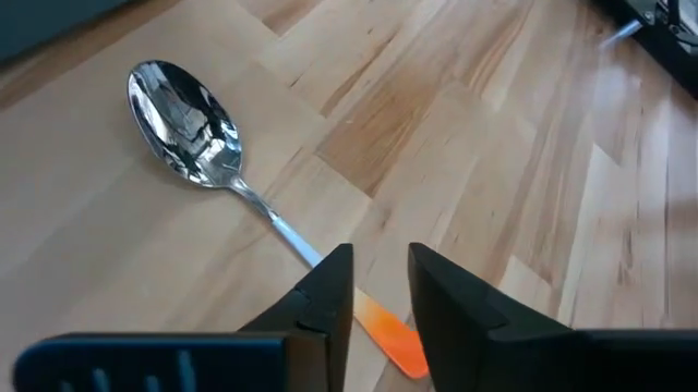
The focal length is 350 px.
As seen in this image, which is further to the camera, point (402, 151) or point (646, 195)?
point (646, 195)

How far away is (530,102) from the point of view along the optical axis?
26.6 cm

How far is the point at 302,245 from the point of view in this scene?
0.15 m

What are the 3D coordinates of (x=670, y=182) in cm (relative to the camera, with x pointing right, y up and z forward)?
(28.7, 1.5, 31.5)

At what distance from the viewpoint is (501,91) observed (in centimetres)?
25.4

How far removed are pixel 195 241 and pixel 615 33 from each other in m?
0.46

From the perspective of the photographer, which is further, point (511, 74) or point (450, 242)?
point (511, 74)

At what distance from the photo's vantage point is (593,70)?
1.065 feet

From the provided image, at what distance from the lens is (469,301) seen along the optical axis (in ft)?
0.22

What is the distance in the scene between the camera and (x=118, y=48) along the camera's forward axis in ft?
0.49

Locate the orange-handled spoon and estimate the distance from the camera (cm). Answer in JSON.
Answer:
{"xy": [218, 152], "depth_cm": 14.1}

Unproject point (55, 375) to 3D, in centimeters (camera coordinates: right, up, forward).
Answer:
(-3.0, -1.8, 3.5)

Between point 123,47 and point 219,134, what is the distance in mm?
62

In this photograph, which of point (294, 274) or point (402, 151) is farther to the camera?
point (402, 151)

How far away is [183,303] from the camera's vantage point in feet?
0.43

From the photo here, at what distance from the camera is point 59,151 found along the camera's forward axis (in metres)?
0.13

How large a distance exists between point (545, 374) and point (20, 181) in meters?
0.16
